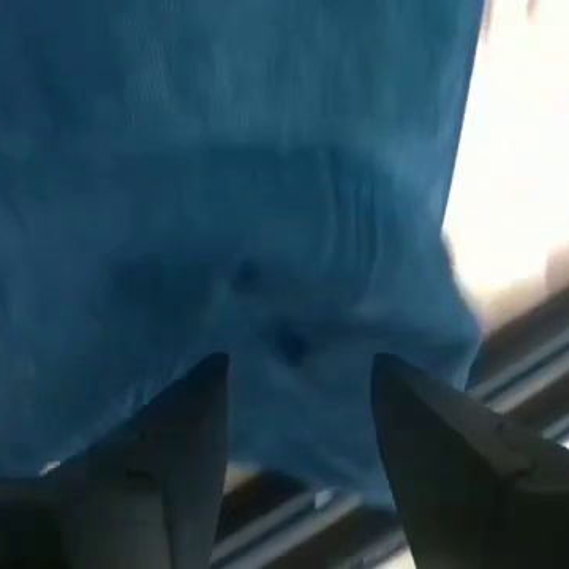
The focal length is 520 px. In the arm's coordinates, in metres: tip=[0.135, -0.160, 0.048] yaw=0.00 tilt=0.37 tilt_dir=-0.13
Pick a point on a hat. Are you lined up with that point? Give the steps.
Hat: at (215, 237)
Going straight down, the gripper lands at: (229, 278)
Gap right in the picture ~ -0.003 m
Gap up in the picture ~ 0.012 m
Picture right, in the arm's axes = (cos(yaw), sin(yaw)) = (cos(0.00), sin(0.00)) = (1.000, 0.000)
Picture up, in the arm's axes = (-sin(yaw), cos(yaw)) = (0.000, 1.000)
Move = gap right * picture right + gap up * picture up = -0.003 * (1.000, 0.000) + 0.012 * (0.000, 1.000) = (-0.003, 0.012) m
Target = tip + move = (0.135, -0.160) + (-0.003, 0.012) = (0.132, -0.148) m
Length of the move = sqrt((-0.003)**2 + 0.012**2) = 0.012 m
Lined up (within 0.02 m)? 0.012 < 0.02, so yes
